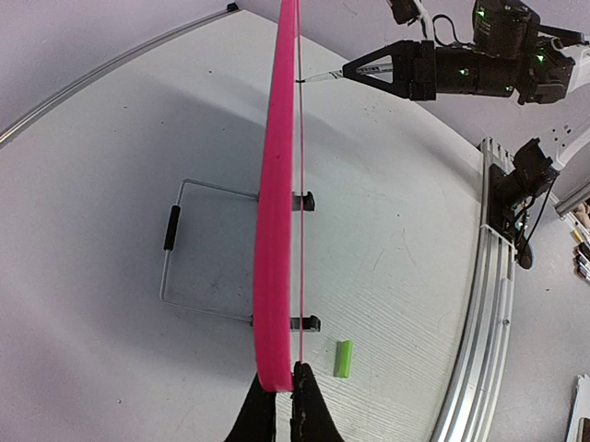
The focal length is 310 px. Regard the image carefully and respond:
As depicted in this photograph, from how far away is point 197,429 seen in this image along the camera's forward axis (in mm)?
244

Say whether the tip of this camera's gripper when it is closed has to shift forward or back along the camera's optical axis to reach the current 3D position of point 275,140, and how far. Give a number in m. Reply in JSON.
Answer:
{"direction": "back", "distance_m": 0.028}

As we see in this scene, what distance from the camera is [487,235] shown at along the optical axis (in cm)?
48.3

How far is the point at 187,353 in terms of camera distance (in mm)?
281

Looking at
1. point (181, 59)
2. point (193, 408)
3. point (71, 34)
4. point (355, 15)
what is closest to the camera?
point (193, 408)

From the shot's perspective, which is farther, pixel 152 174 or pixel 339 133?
pixel 339 133

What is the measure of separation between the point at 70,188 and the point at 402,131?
1.862 ft

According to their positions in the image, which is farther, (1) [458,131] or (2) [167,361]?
(1) [458,131]

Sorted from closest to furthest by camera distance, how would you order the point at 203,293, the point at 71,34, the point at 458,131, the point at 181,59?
1. the point at 203,293
2. the point at 71,34
3. the point at 181,59
4. the point at 458,131

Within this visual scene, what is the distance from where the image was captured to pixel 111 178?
35.2 centimetres

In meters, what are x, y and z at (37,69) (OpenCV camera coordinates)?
(-0.397, -0.232, 0.351)

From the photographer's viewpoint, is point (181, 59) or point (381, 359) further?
point (181, 59)

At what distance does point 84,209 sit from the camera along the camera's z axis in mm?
322

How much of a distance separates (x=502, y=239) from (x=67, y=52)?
2.752 feet

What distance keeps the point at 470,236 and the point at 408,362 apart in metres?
0.265

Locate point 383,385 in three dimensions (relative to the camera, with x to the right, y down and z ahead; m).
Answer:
(0.112, 0.196, 0.315)

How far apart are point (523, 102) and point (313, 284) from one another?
1.084 feet

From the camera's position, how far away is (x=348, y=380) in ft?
1.013

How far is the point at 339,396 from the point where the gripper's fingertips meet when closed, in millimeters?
255

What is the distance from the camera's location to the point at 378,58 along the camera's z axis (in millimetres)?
304

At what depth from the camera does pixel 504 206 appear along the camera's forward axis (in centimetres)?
52.2

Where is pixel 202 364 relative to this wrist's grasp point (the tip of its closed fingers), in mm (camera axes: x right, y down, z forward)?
(-84, 96, 186)

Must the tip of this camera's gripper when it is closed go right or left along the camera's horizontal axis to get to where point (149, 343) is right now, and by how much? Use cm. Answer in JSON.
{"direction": "left", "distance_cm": 13.7}

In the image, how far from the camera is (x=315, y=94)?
0.550 metres

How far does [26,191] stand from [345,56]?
2.328 feet

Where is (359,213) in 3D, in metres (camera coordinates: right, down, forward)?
(0.101, -0.003, 0.432)

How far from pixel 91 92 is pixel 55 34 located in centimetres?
12.2
